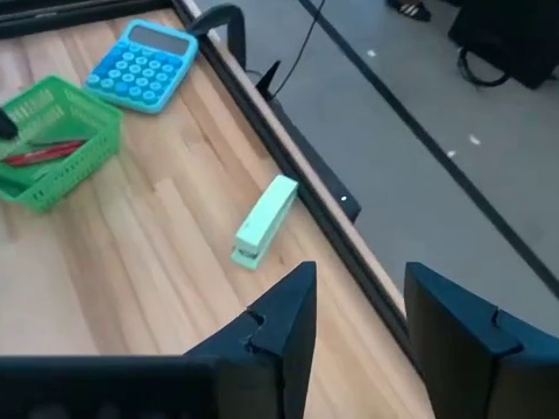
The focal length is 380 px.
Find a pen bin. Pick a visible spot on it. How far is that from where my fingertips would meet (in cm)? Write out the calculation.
Where the fingertips would meet: at (363, 276), depth ≈ 10.9 cm
Pen bin: at (56, 112), depth ≈ 48.7 cm
Ahead = object depth − fingertip depth = 48.7 − 10.9 = 37.8 cm
Right of the fingertips ≈ -36.3 cm
Down from the fingertips ≈ -14.8 cm
Distance = √(ahead² + right² + down²) = √(37.8² + (-36.3)² + (-14.8)²) = 54.5 cm
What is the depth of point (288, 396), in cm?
6.6
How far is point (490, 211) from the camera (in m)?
1.637
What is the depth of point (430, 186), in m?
1.644
